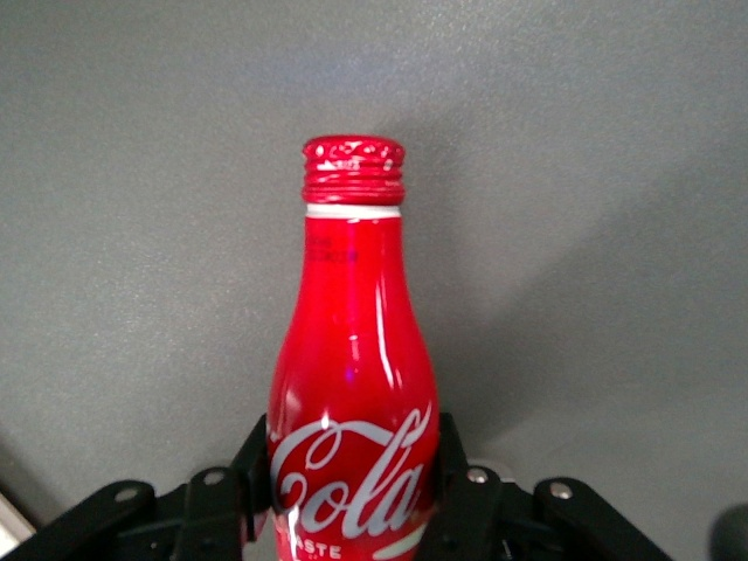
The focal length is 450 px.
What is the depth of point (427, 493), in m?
0.114
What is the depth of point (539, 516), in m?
0.098
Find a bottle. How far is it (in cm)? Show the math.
Position in the image: (354, 406)
Endpoints: (282, 348), (426, 348)
Span in the image = 426 - 282 = 144 px
Real span ≈ 3.6 cm
Depth = focal length · real span / span in the image = 450 · 3.6 / 144 = 11.2 cm
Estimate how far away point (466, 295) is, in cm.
15.0
